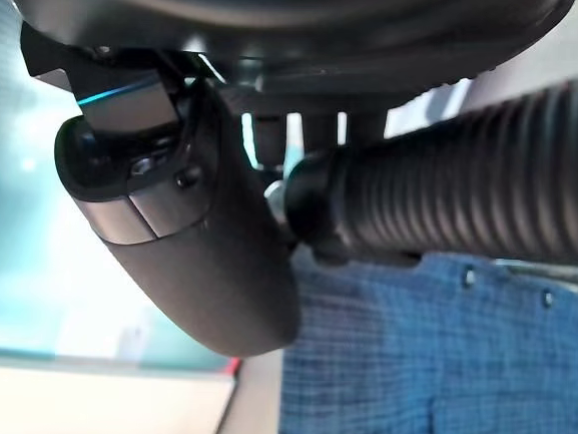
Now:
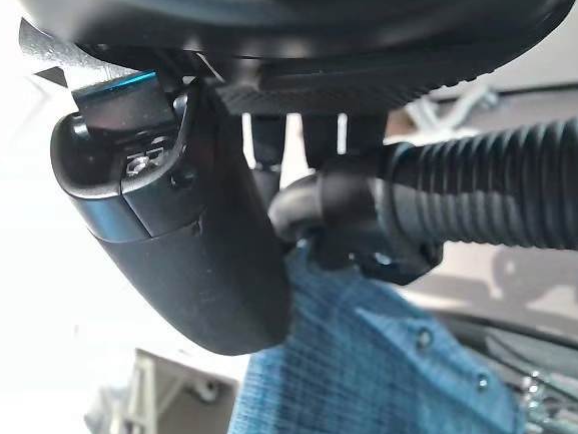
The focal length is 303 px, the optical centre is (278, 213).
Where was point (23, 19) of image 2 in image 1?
on the gripper
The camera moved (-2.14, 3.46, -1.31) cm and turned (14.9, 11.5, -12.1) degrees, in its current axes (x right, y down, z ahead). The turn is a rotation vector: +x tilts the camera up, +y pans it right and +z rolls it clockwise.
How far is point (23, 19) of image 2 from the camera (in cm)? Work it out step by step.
In image 1: it moves with the camera, so can't triangulate
Estimated depth ≈ 4.5 cm
